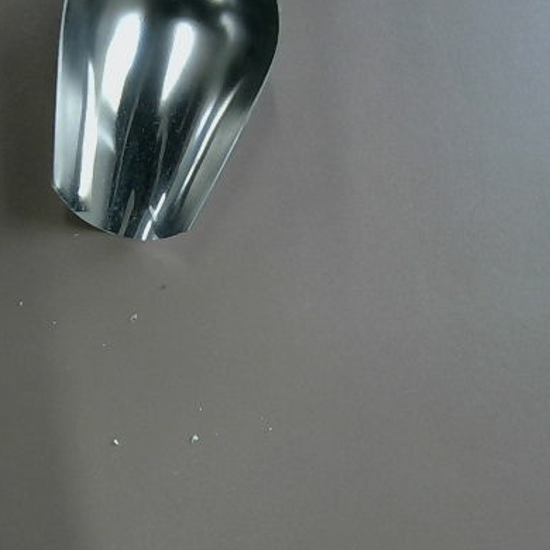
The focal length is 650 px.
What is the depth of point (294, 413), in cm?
33.0
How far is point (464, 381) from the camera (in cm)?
33.6
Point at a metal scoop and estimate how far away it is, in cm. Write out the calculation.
Pixel: (171, 26)
Endpoints: (60, 62), (260, 87)
Span in pixels = sqrt((260 - 60)^2 + (87 - 62)^2) = 202 px
Actual span: about 9.2 cm
Distance from the camera = focal length * actual span / span in pixels = 650 * 9.2 / 202 = 29.6 cm
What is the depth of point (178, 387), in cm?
32.7
